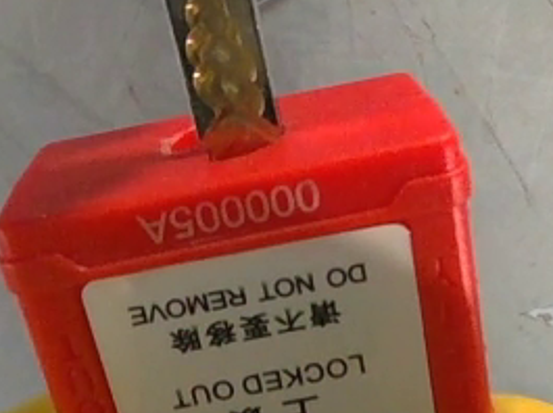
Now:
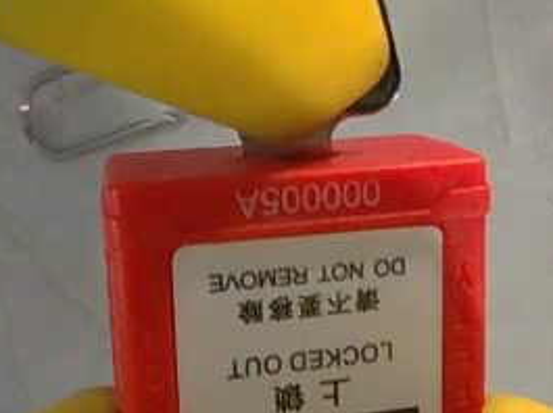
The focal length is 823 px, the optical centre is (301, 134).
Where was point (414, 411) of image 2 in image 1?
moved
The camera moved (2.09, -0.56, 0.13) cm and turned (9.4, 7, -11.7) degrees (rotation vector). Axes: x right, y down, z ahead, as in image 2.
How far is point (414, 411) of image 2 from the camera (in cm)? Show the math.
Match in image 1: it moved, so can't triangulate
Estimated depth ≈ 7.9 cm
